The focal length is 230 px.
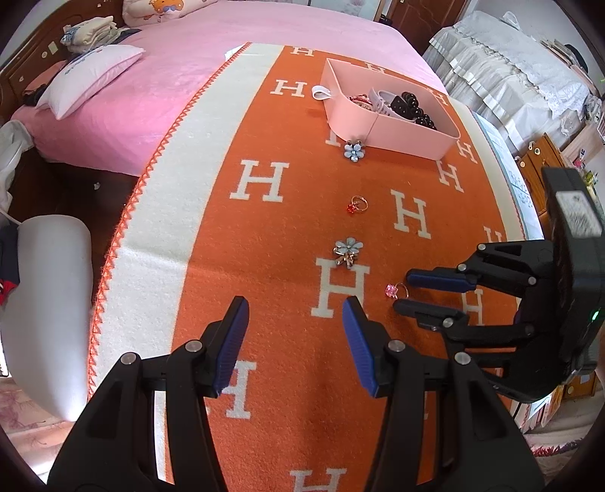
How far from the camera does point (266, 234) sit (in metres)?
0.18

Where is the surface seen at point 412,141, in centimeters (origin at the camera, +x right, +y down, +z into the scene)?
(13.5, -11.2, 23.0)

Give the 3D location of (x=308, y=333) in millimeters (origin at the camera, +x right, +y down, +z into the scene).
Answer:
(9, 68, 156)

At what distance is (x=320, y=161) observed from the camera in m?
0.22

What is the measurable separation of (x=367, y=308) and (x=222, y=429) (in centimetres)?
14.3

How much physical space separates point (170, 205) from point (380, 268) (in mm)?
186

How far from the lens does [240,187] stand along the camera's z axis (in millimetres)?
196

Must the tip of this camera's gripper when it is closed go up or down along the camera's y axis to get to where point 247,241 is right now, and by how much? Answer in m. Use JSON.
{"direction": "up", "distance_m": 0.032}

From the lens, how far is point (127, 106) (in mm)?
425

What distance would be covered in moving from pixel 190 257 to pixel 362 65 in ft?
1.50

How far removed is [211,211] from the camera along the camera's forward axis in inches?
7.20

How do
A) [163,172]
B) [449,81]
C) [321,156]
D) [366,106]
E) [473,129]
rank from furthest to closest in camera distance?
[449,81]
[473,129]
[366,106]
[321,156]
[163,172]

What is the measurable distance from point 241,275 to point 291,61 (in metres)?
0.36

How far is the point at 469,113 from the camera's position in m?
0.38

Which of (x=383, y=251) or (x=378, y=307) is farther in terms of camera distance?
(x=383, y=251)

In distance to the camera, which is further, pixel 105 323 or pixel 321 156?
pixel 321 156

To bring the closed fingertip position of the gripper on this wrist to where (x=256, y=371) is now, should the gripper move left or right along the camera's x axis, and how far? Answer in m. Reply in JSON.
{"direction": "left", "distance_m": 0.027}

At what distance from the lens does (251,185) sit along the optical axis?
0.20 metres

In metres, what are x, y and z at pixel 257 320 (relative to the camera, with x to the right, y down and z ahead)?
(-0.027, 0.057, 0.155)

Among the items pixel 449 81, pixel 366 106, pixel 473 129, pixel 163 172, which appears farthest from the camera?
pixel 449 81

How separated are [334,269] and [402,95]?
276 mm

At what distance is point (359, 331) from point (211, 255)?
12.2 centimetres

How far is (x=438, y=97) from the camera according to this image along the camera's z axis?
0.37 metres

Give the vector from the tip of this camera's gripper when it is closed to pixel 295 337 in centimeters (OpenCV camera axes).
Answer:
(-0.1, 3.4, 2.3)

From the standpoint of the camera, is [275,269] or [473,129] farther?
[473,129]

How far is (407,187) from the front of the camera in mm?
227

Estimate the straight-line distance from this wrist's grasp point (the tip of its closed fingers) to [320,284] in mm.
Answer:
45
